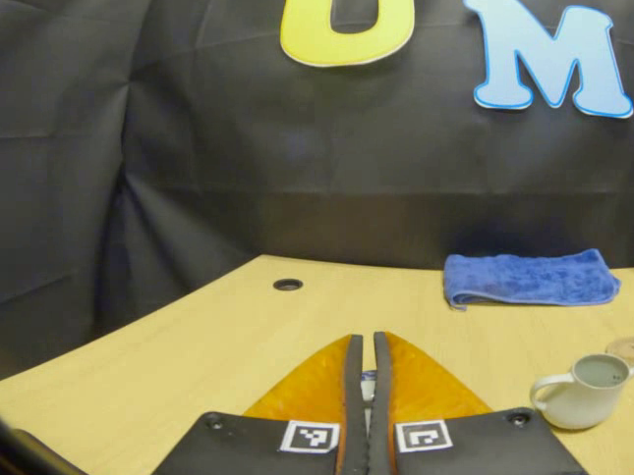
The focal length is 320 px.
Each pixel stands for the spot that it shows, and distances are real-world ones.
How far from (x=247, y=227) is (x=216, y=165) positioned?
0.189 m

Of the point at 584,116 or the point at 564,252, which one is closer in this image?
the point at 584,116

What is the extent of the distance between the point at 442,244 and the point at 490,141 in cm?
27.1

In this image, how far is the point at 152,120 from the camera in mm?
706

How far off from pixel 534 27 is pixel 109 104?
3.657ft

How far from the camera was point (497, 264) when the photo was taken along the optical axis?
0.550m

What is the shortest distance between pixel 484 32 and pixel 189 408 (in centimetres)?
88.2

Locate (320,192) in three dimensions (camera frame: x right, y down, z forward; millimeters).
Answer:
(8, -109, 669)

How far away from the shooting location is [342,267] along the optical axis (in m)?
0.705

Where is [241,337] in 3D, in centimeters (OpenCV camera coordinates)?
(-11.4, 16.7, 42.9)

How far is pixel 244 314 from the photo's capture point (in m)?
0.497

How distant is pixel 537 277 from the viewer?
1.577ft

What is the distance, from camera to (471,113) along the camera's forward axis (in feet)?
1.712

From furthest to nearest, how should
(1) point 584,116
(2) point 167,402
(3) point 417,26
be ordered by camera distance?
1. (3) point 417,26
2. (1) point 584,116
3. (2) point 167,402

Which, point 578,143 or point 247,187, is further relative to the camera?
point 247,187

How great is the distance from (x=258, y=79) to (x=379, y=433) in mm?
732

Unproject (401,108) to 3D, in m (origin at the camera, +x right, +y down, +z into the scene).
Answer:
(0.168, -0.297, 0.566)

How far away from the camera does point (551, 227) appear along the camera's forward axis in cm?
52.5

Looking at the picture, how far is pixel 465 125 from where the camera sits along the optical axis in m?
0.533

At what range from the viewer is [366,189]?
636 mm

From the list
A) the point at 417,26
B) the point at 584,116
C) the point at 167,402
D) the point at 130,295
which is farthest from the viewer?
the point at 130,295

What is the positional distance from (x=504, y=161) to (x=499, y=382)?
1.554 feet
